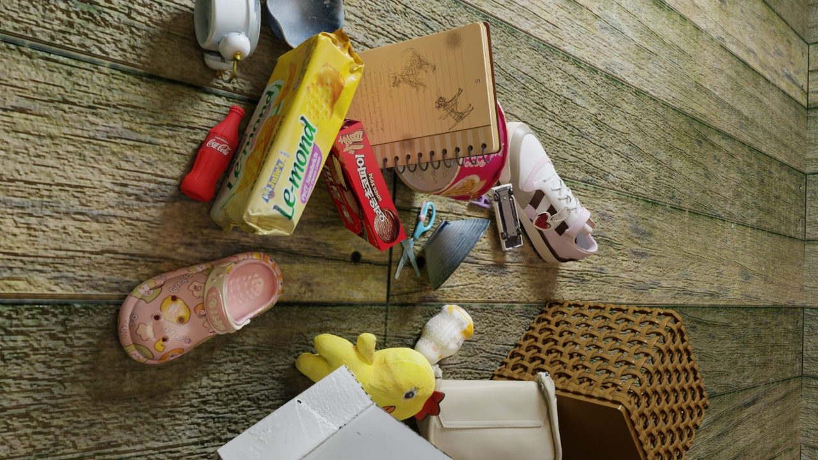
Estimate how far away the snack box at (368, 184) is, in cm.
73.5
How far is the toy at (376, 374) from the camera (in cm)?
78.8
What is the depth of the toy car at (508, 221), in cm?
101.8
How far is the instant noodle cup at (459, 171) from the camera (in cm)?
81.4
